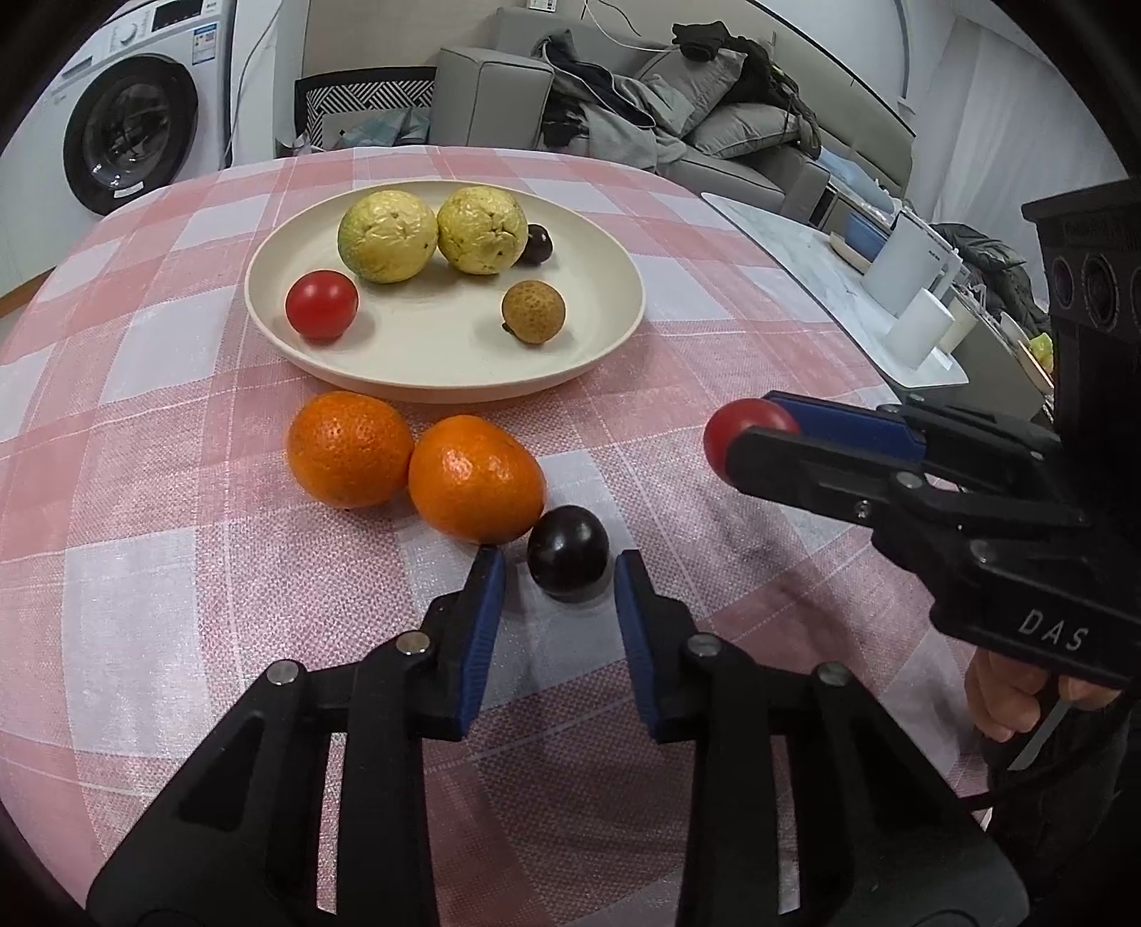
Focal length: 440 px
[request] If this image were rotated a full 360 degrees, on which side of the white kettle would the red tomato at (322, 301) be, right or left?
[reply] Left
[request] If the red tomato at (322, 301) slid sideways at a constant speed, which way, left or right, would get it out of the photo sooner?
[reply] Left
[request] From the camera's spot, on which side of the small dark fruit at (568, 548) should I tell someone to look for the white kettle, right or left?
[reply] Right
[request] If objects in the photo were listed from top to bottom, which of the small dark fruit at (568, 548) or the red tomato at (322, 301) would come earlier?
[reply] The red tomato
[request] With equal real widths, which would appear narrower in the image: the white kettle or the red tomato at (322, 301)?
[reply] The white kettle
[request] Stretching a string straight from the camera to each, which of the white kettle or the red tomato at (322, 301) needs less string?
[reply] The red tomato
